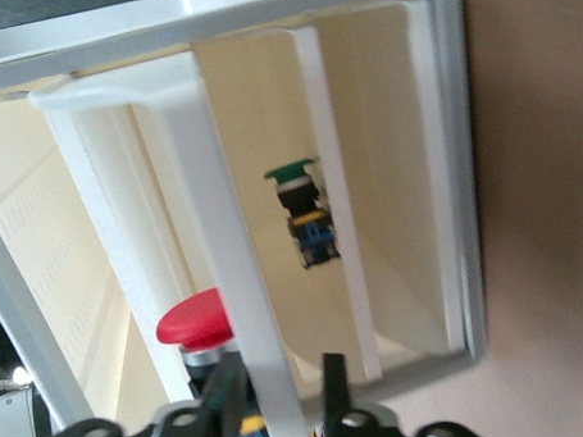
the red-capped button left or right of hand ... left
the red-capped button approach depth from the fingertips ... 9 millimeters
